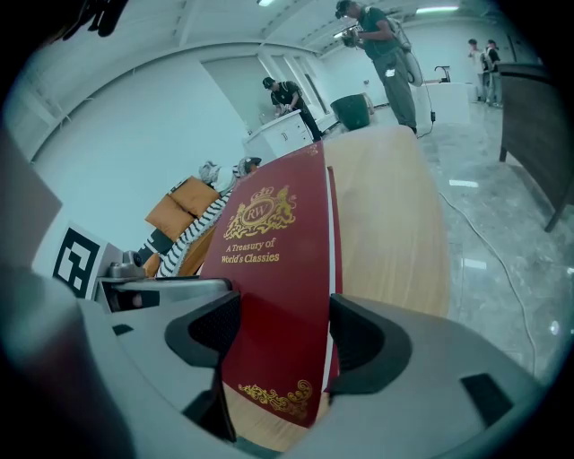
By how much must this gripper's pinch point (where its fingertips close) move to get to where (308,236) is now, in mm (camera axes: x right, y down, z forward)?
(25, -46, 3)

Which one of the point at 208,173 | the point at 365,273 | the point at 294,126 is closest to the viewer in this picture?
the point at 365,273

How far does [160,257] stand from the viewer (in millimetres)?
1136

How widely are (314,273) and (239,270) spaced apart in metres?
0.07

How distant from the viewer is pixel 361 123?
212.3 cm

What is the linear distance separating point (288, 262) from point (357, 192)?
8.18 inches

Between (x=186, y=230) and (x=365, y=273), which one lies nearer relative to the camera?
(x=365, y=273)

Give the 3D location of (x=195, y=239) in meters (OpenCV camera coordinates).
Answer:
(-0.769, 0.104, 1.020)

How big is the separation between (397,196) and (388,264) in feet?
0.40

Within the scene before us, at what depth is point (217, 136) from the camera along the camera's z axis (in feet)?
5.09

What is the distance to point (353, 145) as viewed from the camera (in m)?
0.42

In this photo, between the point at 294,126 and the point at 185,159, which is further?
the point at 294,126

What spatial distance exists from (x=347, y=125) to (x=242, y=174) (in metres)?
2.57

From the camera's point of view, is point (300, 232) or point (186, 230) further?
point (186, 230)

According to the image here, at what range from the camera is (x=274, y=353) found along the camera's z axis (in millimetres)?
80

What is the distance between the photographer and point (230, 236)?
0.480ft

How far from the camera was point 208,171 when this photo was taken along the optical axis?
4.703ft

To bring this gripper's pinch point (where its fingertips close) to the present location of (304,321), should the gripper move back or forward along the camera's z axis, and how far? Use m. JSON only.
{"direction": "back", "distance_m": 0.021}

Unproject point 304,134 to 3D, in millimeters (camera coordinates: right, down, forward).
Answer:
(314, -1578, 2034)

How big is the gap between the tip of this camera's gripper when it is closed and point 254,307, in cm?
2.5

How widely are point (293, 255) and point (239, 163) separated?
144.4cm

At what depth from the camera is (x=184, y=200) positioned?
1.26 metres

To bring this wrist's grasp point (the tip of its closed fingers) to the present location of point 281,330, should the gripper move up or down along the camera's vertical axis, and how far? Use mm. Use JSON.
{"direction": "down", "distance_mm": 25}

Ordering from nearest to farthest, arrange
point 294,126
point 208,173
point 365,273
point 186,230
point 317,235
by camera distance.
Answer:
1. point 317,235
2. point 365,273
3. point 186,230
4. point 208,173
5. point 294,126

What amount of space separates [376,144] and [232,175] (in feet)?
4.70

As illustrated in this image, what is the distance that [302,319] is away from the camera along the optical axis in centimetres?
8.6

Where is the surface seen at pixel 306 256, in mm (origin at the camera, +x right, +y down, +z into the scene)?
(16, 23, 104)
